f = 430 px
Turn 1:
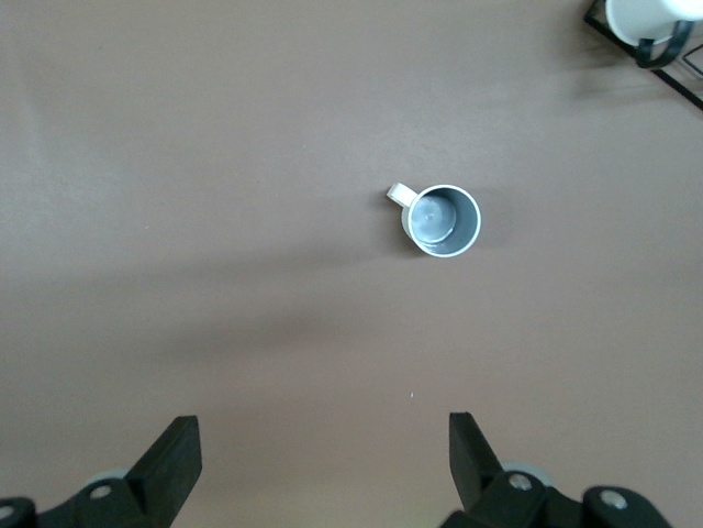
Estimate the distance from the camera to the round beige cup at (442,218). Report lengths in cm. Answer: 56.8
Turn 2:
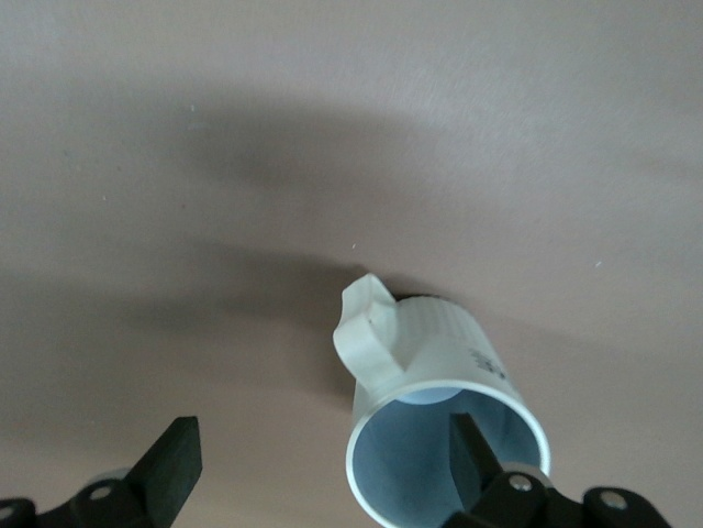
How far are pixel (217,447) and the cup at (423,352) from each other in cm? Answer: 18.4
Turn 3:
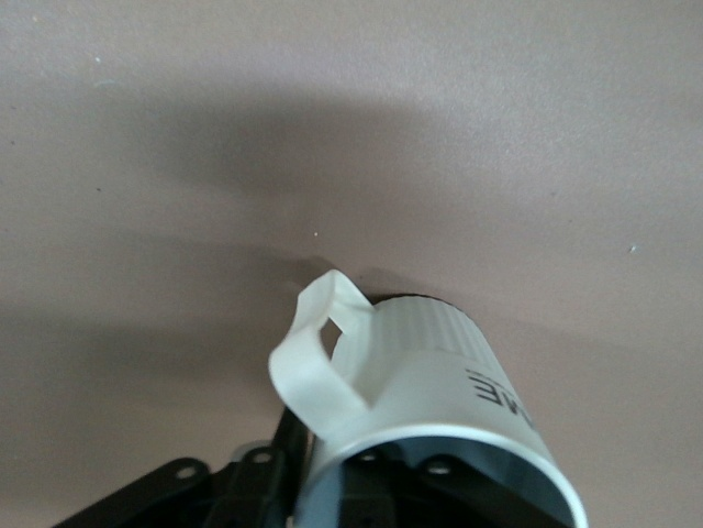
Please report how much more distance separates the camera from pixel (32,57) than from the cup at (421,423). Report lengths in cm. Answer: 6.3
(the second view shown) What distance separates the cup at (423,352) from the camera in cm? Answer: 18.6
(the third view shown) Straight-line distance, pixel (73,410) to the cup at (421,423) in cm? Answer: 21.0
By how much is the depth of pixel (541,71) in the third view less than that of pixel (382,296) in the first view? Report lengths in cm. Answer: 43.4
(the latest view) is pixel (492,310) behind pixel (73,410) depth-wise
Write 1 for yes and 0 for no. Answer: 0
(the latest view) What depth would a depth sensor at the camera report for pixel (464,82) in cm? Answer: 16.2
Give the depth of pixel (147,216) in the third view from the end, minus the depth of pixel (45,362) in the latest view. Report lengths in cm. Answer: 35.5
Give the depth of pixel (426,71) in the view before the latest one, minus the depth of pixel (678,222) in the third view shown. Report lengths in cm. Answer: 3.4
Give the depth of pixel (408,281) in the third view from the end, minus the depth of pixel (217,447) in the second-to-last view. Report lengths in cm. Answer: 29.7
